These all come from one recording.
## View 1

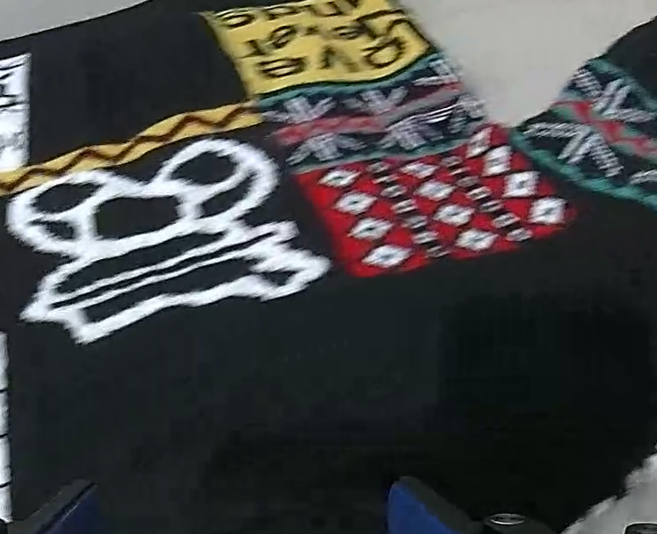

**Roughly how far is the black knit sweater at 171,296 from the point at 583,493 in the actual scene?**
19.9 centimetres

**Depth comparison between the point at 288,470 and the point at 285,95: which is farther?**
The point at 285,95

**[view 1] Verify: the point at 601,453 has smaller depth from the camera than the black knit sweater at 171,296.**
Yes

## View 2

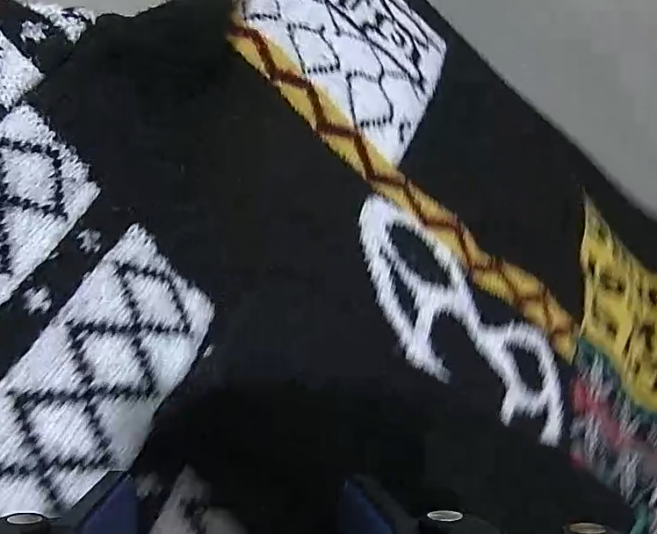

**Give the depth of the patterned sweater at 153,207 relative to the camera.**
19.2 centimetres

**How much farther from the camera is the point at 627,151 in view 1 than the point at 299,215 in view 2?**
9.4 centimetres

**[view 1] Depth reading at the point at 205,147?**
38.5 centimetres

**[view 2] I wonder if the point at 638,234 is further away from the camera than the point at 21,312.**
Yes

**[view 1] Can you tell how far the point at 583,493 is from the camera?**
23.2 centimetres

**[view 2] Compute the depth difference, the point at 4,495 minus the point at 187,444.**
-4.1 centimetres

